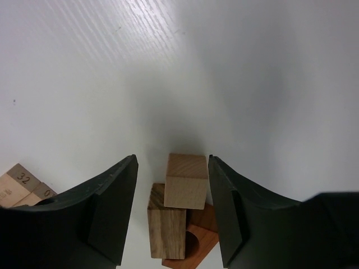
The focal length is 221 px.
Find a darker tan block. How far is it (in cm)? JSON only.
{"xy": [166, 231], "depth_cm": 17.3}
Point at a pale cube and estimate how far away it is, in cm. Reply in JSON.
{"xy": [187, 180], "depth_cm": 15.1}
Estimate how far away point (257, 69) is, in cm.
14.6
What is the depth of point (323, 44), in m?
0.137
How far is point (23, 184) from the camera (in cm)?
17.9
